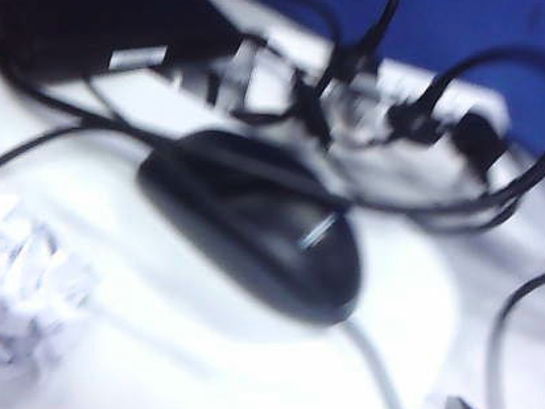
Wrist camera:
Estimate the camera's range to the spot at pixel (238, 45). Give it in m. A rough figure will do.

Around 0.34 m

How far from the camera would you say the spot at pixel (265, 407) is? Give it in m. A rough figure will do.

Around 0.22 m

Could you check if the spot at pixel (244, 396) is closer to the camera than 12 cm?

No

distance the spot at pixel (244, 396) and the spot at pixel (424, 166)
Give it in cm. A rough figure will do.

Around 21 cm

